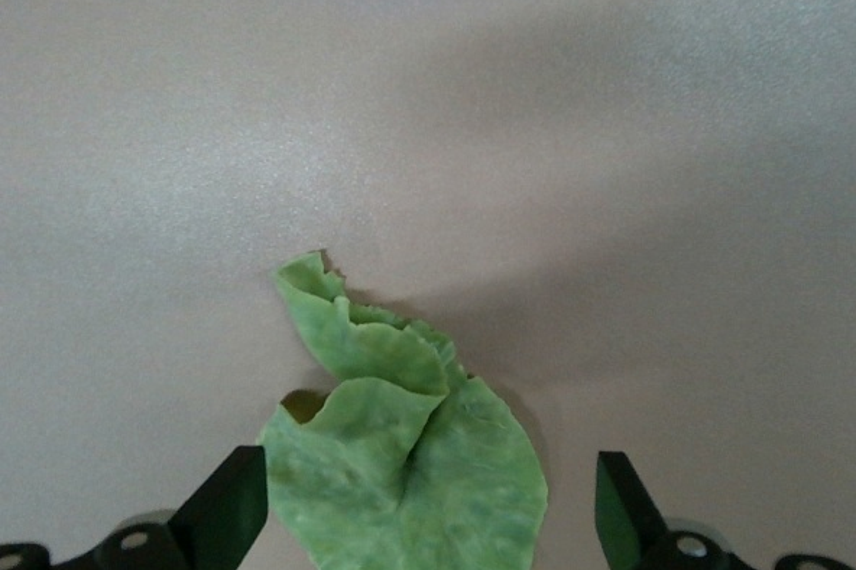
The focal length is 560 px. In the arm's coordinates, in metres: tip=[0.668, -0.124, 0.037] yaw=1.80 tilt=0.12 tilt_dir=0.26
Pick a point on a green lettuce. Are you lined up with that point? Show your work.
Green lettuce: pixel (407, 481)
Going straight down, the gripper lands at: (437, 423)
Gap right in the image ≈ -0.012 m
Gap up in the image ≈ -0.023 m
Image right, in the arm's axes = (cos(yaw), sin(yaw)) = (cos(1.80), sin(1.80)) = (-0.227, 0.974)
Image up, in the arm's axes = (-sin(yaw), cos(yaw)) = (-0.974, -0.227)
Move = gap right × image right + gap up × image up = -0.012 × (-0.227, 0.974) + (-0.023) × (-0.974, -0.227) = (0.025, -0.006) m
Target = tip + move = (0.668, -0.124) + (0.025, -0.006) = (0.693, -0.130) m
Length of the move = √(0.025² + (-0.006)²) = 0.026 m
Lined up (within 0.02 m)? 0.026 ≥ 0.02, so no
